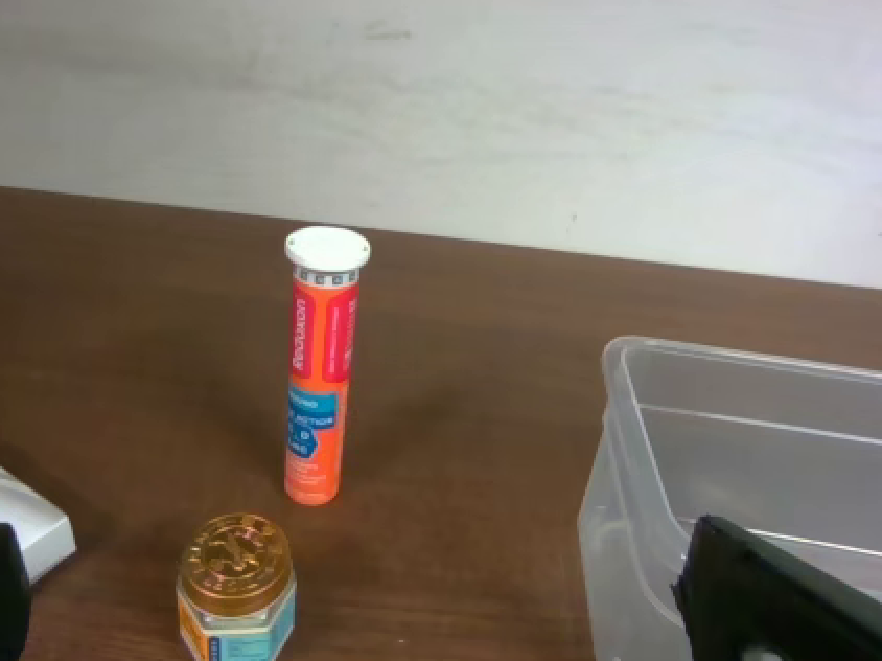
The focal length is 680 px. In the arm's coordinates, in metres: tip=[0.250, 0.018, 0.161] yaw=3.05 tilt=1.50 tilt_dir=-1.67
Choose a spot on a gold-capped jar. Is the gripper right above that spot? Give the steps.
Gold-capped jar: pixel (237, 570)
Where the gripper would land: below the image
Gap right in the image ~ -0.032 m
Gap up in the image ~ 0.095 m
Image right, in the arm's axes = (cos(yaw), sin(yaw)) = (cos(3.05), sin(3.05)) = (-0.996, 0.091)
Image up, in the arm's axes = (-sin(yaw), cos(yaw)) = (-0.091, -0.996)
Move = gap right * image right + gap up * image up = -0.032 * (-0.996, 0.091) + 0.095 * (-0.091, -0.996) = (0.023, -0.098) m
Goal = tip + move = (0.250, 0.018) + (0.023, -0.098) = (0.273, -0.080) m
Length of the move = sqrt(0.023**2 + (-0.098)**2) = 0.101 m
Lined up (within 0.02 m)? 0.101 >= 0.02, so no
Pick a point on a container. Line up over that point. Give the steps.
Container: pixel (325, 249)
Where the gripper would land: below the image
Gap right in the image ~ -0.010 m
Gap up in the image ~ 0.189 m
Image right, in the arm's axes = (cos(yaw), sin(yaw)) = (cos(3.05), sin(3.05)) = (-0.996, 0.091)
Image up, in the arm's axes = (-sin(yaw), cos(yaw)) = (-0.091, -0.996)
Move = gap right * image right + gap up * image up = -0.010 * (-0.996, 0.091) + 0.189 * (-0.091, -0.996) = (-0.007, -0.189) m
Goal = tip + move = (0.250, 0.018) + (-0.007, -0.189) = (0.243, -0.171) m
Length of the move = sqrt((-0.007)**2 + (-0.189)**2) = 0.189 m
Already lined up (within 0.02 m)? 0.189 >= 0.02, so no
